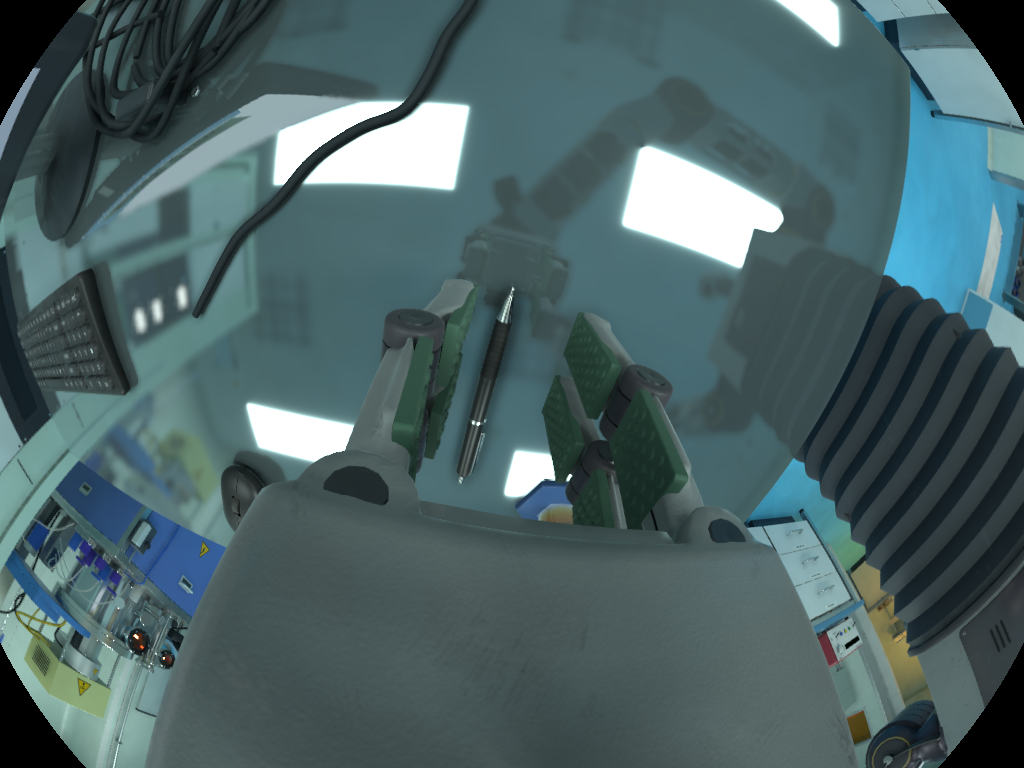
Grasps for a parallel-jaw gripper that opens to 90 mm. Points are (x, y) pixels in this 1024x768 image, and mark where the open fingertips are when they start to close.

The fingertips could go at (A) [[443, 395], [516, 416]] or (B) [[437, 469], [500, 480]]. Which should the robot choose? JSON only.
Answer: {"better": "A", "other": "off_balance"}

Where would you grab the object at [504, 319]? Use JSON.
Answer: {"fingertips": [[454, 394], [508, 405]]}

